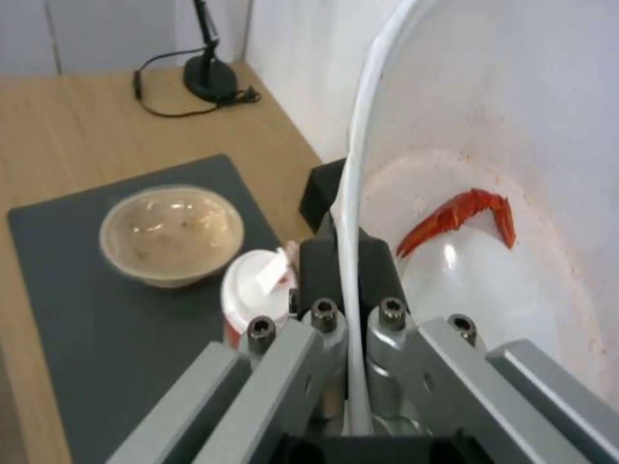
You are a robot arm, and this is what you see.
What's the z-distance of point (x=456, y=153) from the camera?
~20.0 centimeters.
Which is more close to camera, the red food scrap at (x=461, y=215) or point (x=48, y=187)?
The red food scrap at (x=461, y=215).
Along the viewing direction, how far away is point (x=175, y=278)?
~47.5 centimeters.
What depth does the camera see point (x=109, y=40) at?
~107.9 centimeters.
